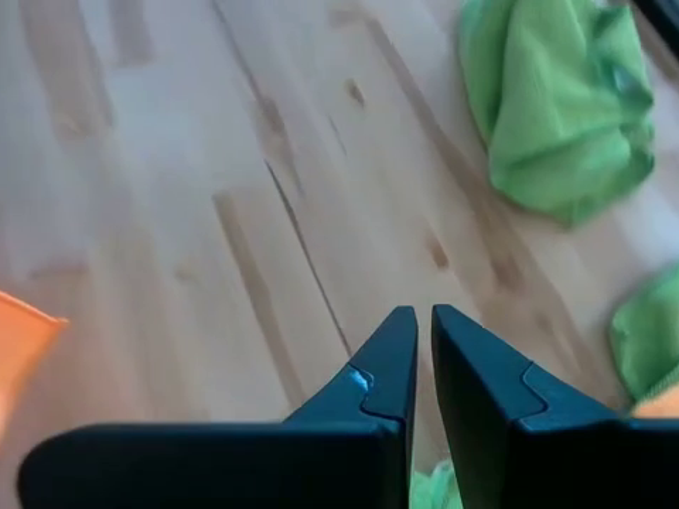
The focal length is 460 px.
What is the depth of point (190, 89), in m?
0.35
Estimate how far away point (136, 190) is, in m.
0.32
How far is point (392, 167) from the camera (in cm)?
33.7
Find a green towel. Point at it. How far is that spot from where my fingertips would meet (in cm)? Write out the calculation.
Where the fingertips would meet: at (433, 330), depth: about 10.9 cm
Green towel: at (559, 98), depth: about 31.3 cm
Ahead = object depth - fingertip depth = 31.3 - 10.9 = 20.4 cm
Right of the fingertips: about 10.6 cm
Down from the fingertips: about -12.4 cm
Total distance = sqrt(ahead^2 + right^2 + down^2) = sqrt(20.4^2 + 10.6^2 + (-12.4)^2) = 26.1 cm
